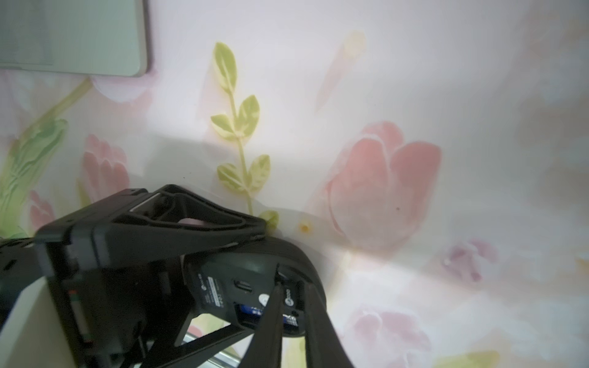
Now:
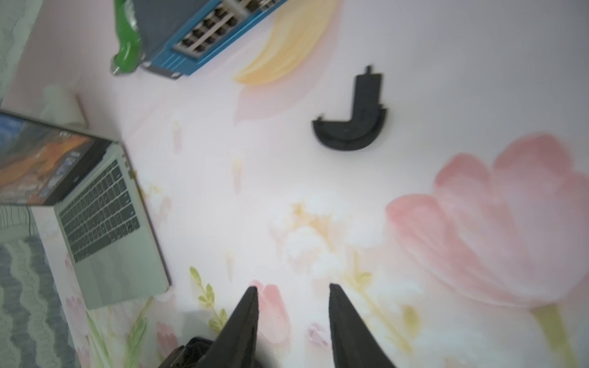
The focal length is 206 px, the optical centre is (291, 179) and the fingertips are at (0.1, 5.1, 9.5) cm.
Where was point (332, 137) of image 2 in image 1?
out of view
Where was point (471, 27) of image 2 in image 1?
out of view
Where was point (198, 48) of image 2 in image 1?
out of view
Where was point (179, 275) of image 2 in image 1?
[180, 55]
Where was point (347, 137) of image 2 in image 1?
out of view
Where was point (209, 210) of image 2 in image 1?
out of view
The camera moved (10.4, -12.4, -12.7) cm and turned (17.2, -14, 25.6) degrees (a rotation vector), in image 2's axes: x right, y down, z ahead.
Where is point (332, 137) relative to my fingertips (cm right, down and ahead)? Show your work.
Same point in image 1: out of view, so can't triangulate
Estimated depth ≈ 16.6 cm
Right of the camera ≈ 3.3 cm
Down from the camera ≈ -3.2 cm
From the fingertips = (right, down, depth) - fingertips = (3.3, -3.2, 16.6) - (0.1, 5.1, 9.5) = (3.2, -8.3, 7.1) cm
If I closed now, would that point be between the fingertips? no
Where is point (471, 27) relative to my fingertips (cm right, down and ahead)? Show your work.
Same point in image 1: out of view, so can't triangulate
Estimated depth ≈ 12.7 cm
Right of the camera ≈ 11.1 cm
Down from the camera ≈ -8.8 cm
From the fingertips = (right, down, depth) - fingertips = (11.1, -8.8, 12.7) - (0.1, 5.1, 9.5) = (11.0, -13.9, 3.2) cm
If I closed now, would that point be between the fingertips? no
